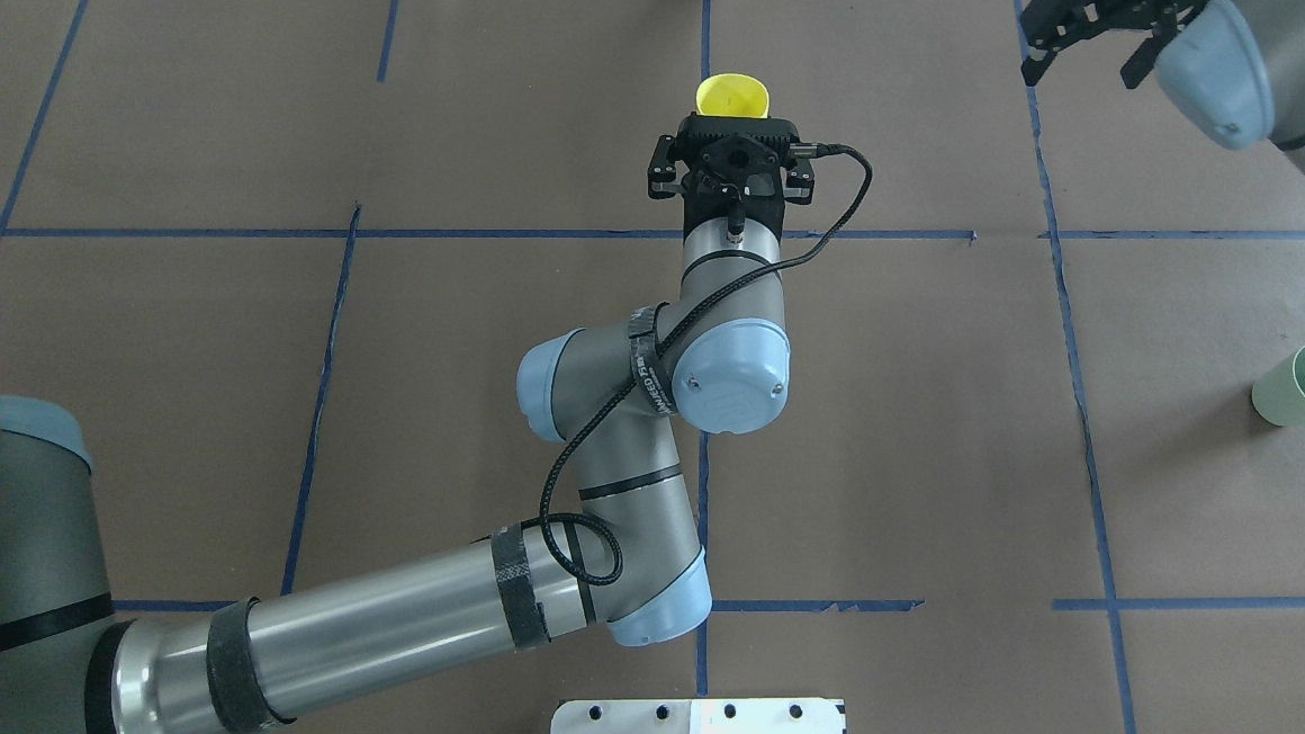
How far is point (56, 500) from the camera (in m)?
0.47
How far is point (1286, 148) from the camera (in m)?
0.44
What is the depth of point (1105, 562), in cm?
77.4
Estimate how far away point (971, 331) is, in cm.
85.7
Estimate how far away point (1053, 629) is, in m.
0.75
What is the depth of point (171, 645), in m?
0.47
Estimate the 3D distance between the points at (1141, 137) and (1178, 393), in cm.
31.8
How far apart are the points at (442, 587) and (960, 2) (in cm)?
92.3
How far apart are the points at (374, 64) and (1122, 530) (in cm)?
100.6
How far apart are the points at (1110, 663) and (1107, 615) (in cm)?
4.3
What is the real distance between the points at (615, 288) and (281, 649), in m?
0.49
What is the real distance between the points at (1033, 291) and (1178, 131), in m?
0.29
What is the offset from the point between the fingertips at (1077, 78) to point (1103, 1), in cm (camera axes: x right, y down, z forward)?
-2.1, -2.7, -8.8
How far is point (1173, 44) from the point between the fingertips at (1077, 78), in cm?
21.5
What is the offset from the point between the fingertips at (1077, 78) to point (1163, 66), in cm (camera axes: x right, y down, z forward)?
-4.4, 5.9, -20.6
